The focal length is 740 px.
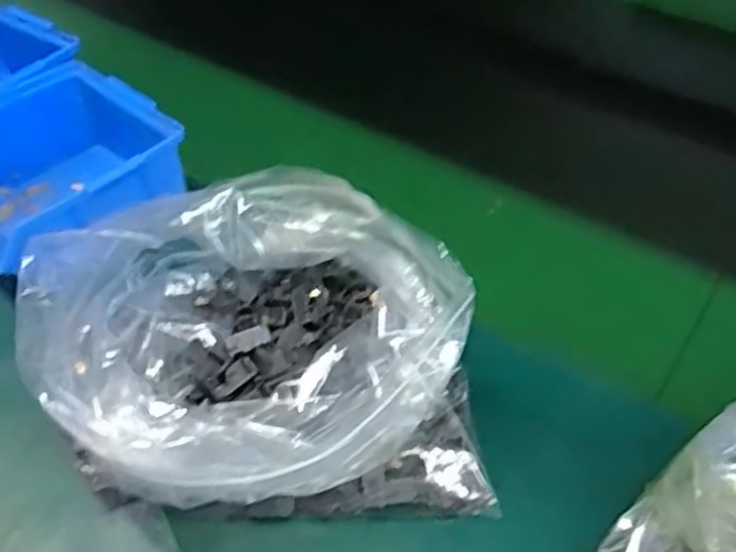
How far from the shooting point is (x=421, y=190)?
21.34 inches

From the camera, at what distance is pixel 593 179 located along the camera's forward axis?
2.159 feet

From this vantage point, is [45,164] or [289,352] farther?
[45,164]

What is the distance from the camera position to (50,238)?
0.375m

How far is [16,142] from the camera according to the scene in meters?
0.507

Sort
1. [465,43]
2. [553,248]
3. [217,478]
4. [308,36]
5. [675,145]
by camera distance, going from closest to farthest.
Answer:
1. [217,478]
2. [553,248]
3. [675,145]
4. [465,43]
5. [308,36]

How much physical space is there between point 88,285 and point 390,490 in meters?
0.184

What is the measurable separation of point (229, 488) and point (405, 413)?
3.07 inches

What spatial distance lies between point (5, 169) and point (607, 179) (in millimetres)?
477

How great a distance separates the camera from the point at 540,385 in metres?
0.406

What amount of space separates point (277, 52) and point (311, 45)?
0.190 feet

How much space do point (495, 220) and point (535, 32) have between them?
38.0 centimetres

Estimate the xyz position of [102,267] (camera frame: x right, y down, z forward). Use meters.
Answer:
(-0.136, -0.004, 0.386)

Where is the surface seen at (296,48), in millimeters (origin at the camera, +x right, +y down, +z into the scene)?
(-116, -371, 1219)

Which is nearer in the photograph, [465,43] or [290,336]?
[290,336]

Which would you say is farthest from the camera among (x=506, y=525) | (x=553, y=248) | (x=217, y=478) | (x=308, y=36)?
(x=308, y=36)

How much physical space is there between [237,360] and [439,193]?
0.769 feet

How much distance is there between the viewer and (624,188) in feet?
2.116

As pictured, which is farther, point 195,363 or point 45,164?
point 45,164

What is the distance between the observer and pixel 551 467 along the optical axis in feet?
1.211

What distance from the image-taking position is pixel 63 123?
0.519 meters

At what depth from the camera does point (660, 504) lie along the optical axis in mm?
299

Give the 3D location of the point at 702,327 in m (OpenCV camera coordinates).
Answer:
(0.205, 0.031, 0.447)
